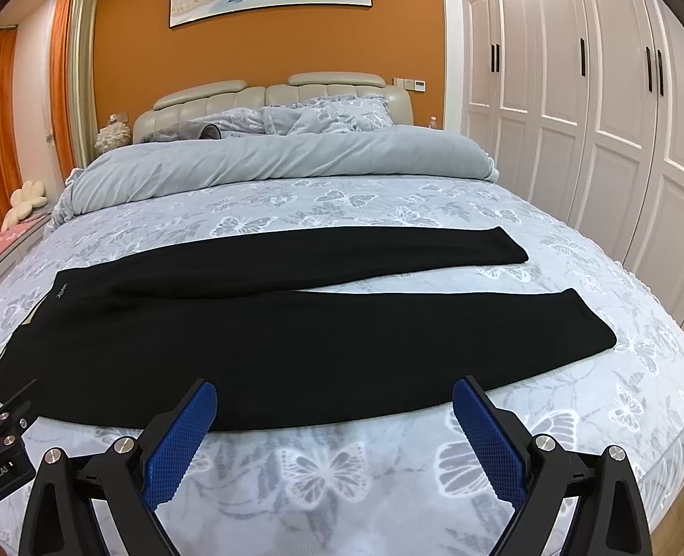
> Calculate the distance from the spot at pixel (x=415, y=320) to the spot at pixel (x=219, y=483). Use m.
0.247 m
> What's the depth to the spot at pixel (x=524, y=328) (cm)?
29.6 cm
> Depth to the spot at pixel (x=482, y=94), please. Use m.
1.681 m
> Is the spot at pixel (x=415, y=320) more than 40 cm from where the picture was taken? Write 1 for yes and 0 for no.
0
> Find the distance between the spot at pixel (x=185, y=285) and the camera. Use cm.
34.1 cm
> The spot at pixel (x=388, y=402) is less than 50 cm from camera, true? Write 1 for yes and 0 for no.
1
